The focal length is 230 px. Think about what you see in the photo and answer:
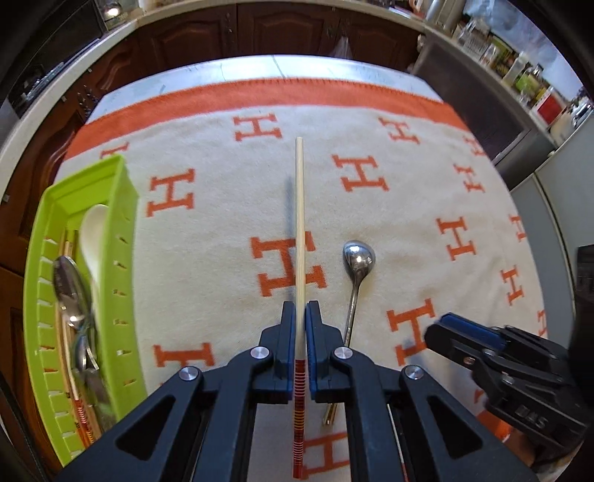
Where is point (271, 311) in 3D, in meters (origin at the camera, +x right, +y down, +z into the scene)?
(-0.016, 0.041, 0.151)

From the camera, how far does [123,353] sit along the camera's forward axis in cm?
10.6

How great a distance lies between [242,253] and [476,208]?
26.9 centimetres

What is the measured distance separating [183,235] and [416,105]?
37.7 centimetres

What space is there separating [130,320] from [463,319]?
0.245 meters

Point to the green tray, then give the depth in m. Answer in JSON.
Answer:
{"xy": [123, 237], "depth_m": 0.136}

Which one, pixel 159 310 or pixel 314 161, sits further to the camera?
pixel 314 161

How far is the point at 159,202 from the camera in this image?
17.0cm

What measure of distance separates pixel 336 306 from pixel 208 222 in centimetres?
11.5

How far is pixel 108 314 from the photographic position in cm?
10.2

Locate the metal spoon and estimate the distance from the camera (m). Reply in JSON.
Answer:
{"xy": [357, 271], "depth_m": 0.161}

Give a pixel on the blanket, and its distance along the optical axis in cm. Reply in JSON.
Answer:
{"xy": [208, 230], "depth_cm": 16.6}

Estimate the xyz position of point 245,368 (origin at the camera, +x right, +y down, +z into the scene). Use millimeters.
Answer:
(-18, 42, 72)

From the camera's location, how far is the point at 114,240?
12.1cm

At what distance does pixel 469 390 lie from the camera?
0.138 metres

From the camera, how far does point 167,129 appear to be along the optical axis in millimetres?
201

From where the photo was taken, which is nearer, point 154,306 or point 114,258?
point 114,258

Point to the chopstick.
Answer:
[299,237]

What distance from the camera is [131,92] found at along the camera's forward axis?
0.777 feet

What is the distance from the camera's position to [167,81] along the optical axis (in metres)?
0.248
